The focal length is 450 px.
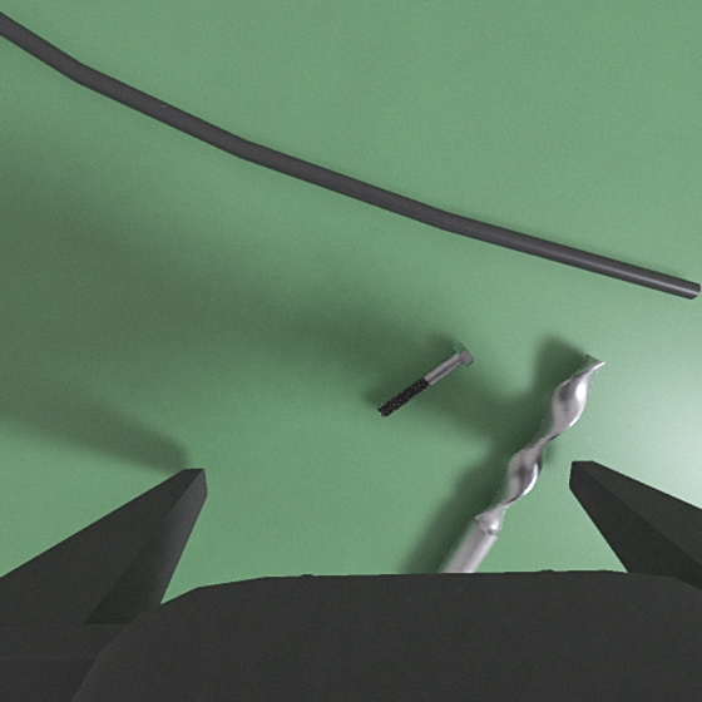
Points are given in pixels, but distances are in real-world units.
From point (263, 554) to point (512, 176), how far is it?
136 mm

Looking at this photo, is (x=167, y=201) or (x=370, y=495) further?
(x=370, y=495)

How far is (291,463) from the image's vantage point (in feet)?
0.451

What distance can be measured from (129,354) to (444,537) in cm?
11.2

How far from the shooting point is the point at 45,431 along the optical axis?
0.134 meters

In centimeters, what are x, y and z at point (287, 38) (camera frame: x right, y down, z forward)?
(-1.5, -7.6, 10.9)

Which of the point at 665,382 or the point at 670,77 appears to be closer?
the point at 670,77

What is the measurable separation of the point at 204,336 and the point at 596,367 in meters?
0.109

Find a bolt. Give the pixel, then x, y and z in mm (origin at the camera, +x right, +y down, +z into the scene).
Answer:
[428,380], at (22, 8, 126)

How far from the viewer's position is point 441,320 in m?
0.127

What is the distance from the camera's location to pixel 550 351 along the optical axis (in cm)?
12.9

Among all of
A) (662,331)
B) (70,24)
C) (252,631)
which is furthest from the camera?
(662,331)

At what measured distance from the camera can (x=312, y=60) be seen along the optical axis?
0.110 meters

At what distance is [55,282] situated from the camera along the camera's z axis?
123mm

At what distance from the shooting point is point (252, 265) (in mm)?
123

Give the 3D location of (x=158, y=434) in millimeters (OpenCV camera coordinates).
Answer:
(-58, 25, 135)

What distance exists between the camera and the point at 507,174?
0.117 m

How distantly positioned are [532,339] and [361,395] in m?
0.052
